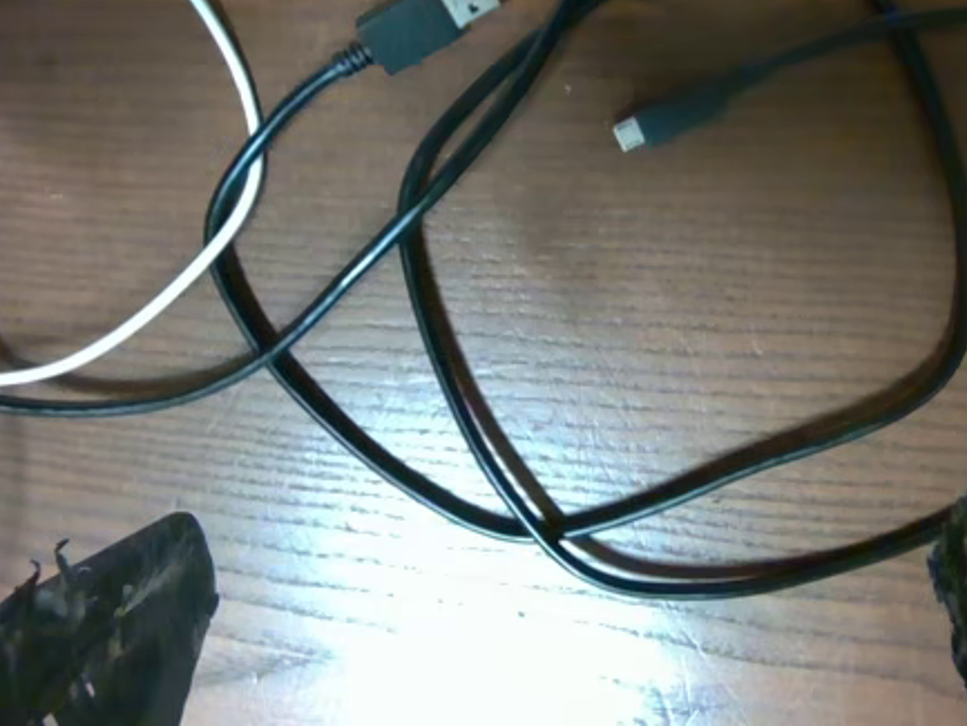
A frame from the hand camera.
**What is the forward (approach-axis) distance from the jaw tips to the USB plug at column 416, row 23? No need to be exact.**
about 12 cm

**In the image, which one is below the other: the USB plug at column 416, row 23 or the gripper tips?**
the gripper tips

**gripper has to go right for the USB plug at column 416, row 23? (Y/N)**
N

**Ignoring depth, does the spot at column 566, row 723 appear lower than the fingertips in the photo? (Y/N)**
Y

